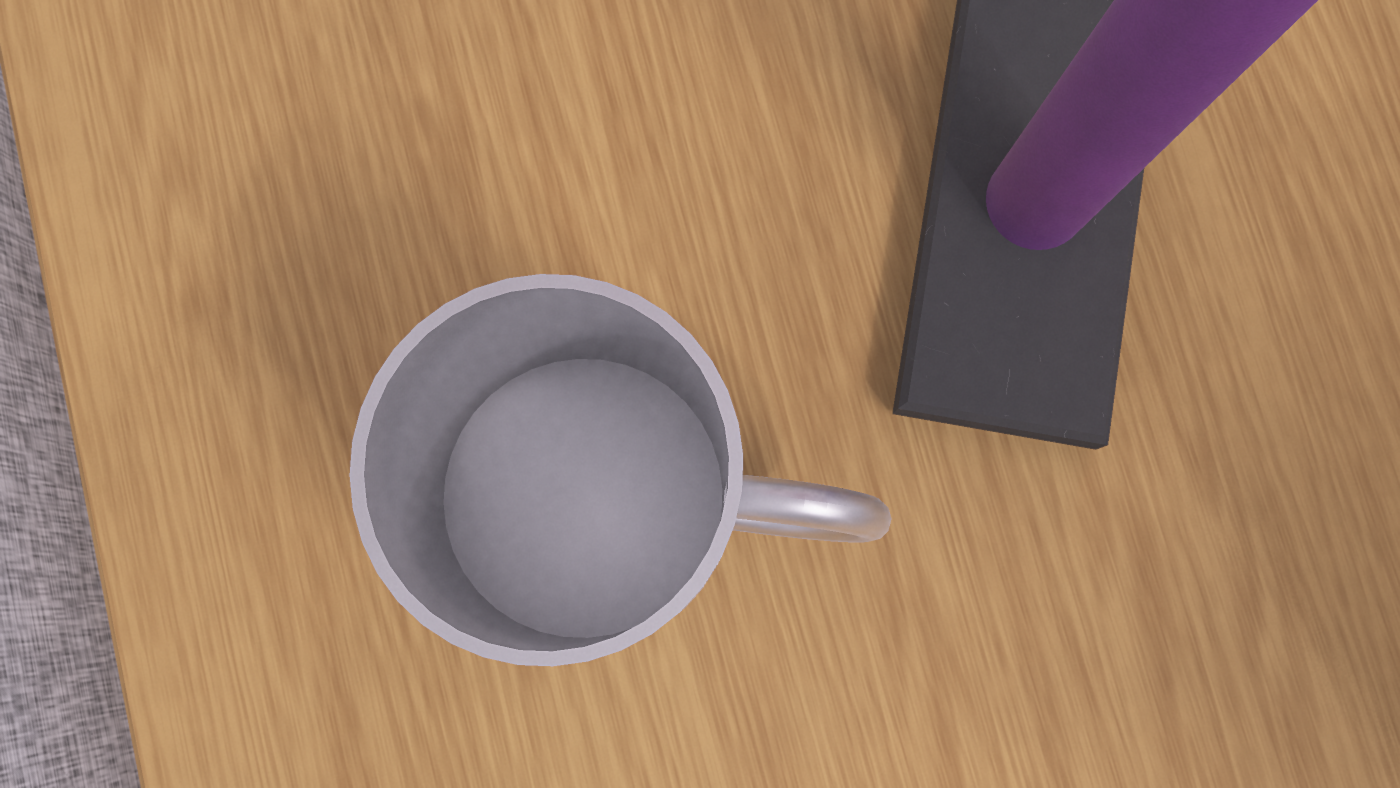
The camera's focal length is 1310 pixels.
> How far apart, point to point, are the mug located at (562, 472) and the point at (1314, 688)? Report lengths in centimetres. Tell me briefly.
Straight line: 21.2 cm.
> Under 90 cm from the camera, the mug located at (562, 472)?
yep
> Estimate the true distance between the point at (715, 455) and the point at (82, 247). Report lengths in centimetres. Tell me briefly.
About 19.0 cm.
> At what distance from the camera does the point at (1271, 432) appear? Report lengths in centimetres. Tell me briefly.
Close to 36.4 cm.
